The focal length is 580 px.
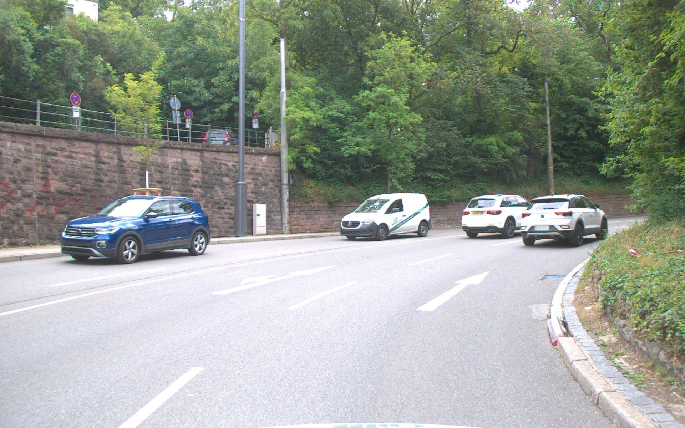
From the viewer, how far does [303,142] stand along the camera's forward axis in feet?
100

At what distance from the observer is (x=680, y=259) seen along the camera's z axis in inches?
267

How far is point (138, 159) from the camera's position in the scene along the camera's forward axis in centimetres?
2272

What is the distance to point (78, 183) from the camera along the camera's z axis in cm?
2027

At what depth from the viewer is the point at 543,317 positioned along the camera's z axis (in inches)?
318

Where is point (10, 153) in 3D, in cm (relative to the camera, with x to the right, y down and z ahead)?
(-1072, -173, 1830)

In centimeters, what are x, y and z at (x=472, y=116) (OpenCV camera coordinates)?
(843, -611, 3901)

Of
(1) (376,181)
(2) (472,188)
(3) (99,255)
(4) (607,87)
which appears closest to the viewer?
(4) (607,87)

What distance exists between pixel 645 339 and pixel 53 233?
1859 cm

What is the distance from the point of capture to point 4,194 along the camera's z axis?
1795cm

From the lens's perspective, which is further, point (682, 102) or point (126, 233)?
point (126, 233)

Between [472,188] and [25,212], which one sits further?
[472,188]

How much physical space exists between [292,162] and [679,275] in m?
23.3

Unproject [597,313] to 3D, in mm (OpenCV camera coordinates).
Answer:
(3297, 1299, 7633)

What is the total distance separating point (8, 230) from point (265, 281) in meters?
11.1

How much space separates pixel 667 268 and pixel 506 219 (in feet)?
51.7

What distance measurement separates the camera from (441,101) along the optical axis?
4295cm

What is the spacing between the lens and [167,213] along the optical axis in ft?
50.2

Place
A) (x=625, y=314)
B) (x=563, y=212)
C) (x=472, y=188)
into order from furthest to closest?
(x=472, y=188), (x=563, y=212), (x=625, y=314)

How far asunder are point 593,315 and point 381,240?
15291 millimetres

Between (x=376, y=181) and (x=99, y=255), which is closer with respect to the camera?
(x=99, y=255)

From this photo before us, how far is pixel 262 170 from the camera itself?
28.0 m

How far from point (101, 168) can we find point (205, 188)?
498 cm
